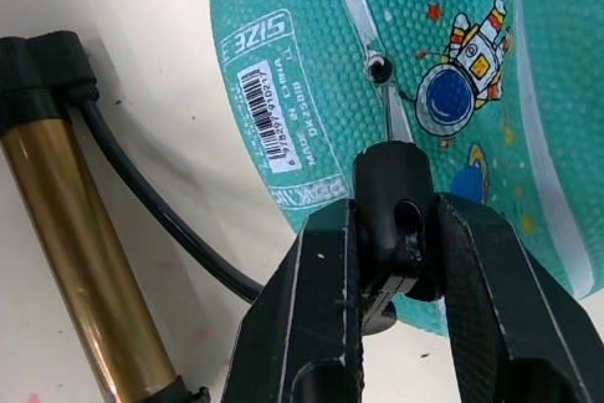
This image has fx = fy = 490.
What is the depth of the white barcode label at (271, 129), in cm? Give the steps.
True size: about 3.1 cm
Opposite edges: (251, 65), (285, 172)
Size in the image = sqrt((285 - 251)^2 + (172 - 65)^2) = 112 px
Depth = focal length * true size / size in the image = 490 * 3.1 / 112 = 13.6 cm
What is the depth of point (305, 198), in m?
0.138
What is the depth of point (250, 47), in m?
0.136
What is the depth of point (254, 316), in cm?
6.8
